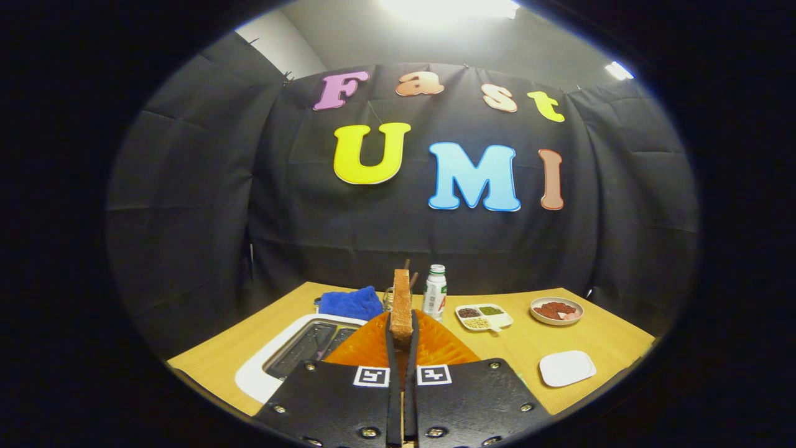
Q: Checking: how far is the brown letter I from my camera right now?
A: That's 71.0 centimeters.
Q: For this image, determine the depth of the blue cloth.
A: Approximately 49.8 centimeters.
